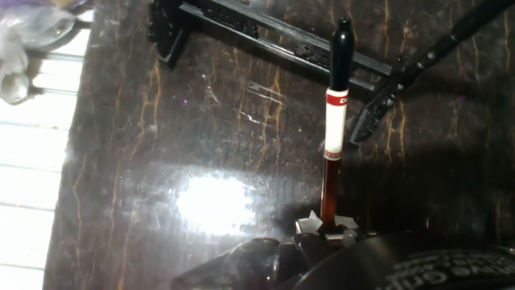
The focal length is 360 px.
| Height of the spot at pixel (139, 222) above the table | 0 in |
